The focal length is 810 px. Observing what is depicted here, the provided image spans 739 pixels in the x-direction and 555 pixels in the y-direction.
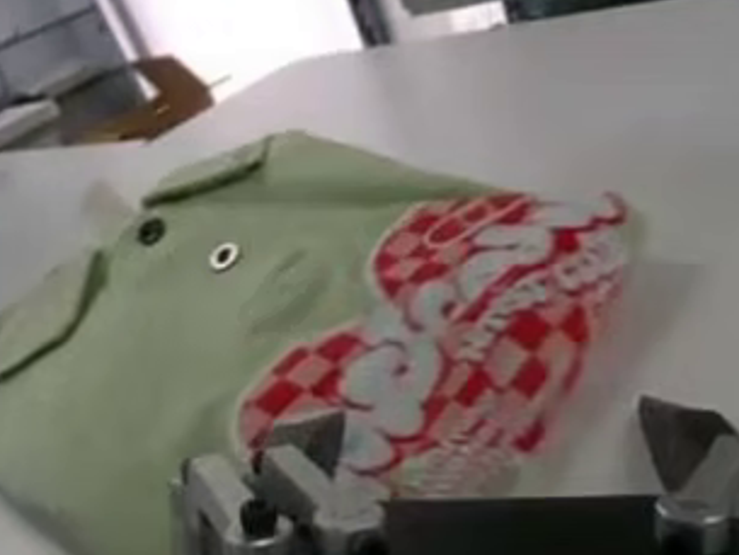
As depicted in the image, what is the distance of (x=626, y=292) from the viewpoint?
0.957 ft

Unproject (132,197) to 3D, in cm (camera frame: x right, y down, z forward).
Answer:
(-18.2, -6.3, 65.4)

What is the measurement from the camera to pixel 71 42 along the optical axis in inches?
126.27

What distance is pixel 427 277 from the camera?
0.885 feet

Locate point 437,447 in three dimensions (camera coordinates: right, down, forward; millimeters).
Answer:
(19, 47, 225)

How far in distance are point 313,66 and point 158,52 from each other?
8.050 ft

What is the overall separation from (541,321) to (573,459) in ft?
0.139

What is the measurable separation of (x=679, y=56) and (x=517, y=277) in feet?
0.947

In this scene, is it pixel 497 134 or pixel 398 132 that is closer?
pixel 497 134

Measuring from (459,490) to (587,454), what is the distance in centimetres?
4.4

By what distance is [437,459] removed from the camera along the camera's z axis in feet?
0.733

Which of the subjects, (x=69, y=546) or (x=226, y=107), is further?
(x=226, y=107)

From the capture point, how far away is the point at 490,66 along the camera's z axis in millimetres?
584

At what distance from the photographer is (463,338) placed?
24.2cm

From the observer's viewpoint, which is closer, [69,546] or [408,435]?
[408,435]

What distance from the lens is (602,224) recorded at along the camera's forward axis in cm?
25.9

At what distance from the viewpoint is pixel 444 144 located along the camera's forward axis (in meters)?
0.493

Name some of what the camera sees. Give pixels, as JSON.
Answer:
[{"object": "collar", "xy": [156, 231]}]
